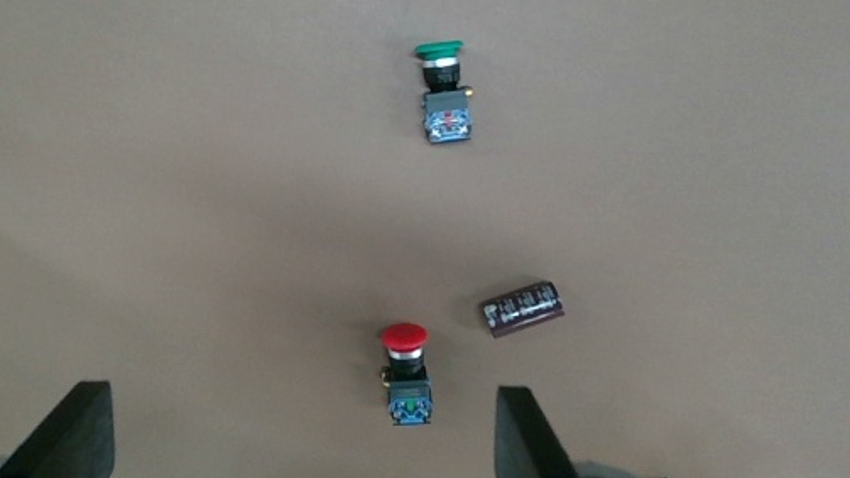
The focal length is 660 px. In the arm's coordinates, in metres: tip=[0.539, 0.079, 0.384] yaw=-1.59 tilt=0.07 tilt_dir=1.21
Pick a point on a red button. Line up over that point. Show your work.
Red button: pixel (401, 338)
Spot straight below the gripper: (366, 192)
Gap right in the image ≈ 0.028 m
Gap up in the image ≈ -0.118 m
Image right, in the arm's axes = (cos(yaw), sin(yaw)) = (cos(-1.59), sin(-1.59)) = (-0.019, -1.000)
Image up, in the arm's axes = (-sin(yaw), cos(yaw)) = (1.000, -0.019)
Move = gap right × image right + gap up × image up = 0.028 × (-0.019, -1.000) + (-0.118) × (1.000, -0.019) = (-0.119, -0.026) m
New position = tip + move = (0.539, 0.079) + (-0.119, -0.026) = (0.420, 0.053) m
Length of the move = √((-0.119)² + (-0.026)²) = 0.122 m
Lined up before the move (within 0.02 m)? 0.122 ≥ 0.02, so no
